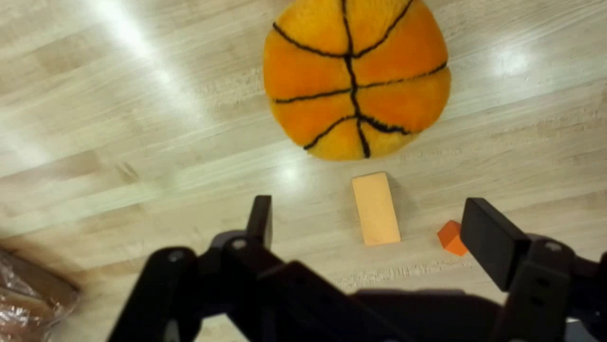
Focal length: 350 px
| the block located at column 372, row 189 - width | 38 millimetres |
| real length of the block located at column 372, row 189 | 75 millimetres |
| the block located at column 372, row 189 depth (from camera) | 375 millimetres |
